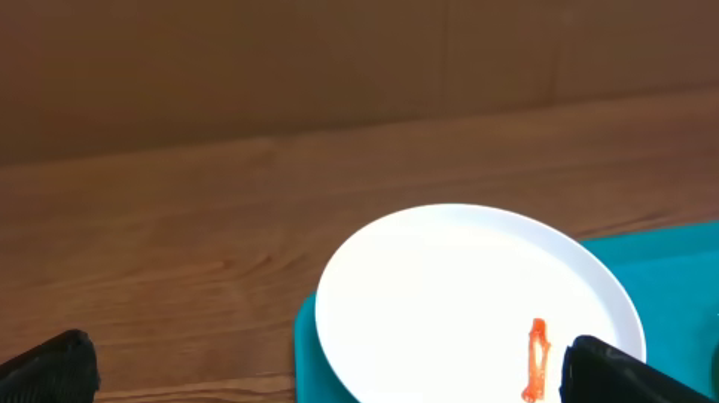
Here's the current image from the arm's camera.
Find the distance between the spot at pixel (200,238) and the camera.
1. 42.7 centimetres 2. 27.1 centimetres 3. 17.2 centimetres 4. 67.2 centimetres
1
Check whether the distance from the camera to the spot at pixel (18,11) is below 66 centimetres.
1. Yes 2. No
1
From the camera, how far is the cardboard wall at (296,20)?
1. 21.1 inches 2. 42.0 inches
1
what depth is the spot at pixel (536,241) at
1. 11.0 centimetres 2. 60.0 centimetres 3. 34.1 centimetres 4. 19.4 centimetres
3
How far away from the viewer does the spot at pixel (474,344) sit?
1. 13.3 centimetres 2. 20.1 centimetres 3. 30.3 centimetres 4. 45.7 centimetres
3
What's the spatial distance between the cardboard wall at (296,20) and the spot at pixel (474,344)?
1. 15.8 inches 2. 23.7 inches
1
